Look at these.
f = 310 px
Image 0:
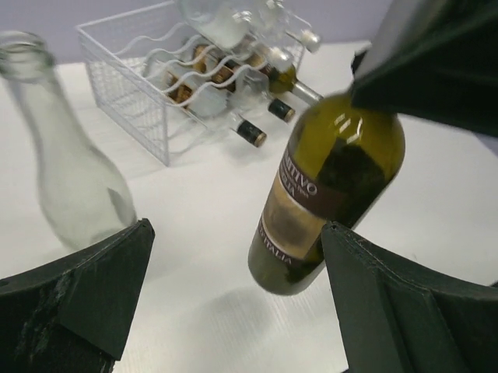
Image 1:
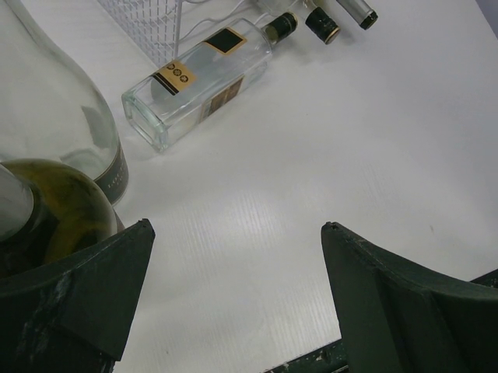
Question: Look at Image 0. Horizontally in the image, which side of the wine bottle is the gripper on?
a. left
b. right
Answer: a

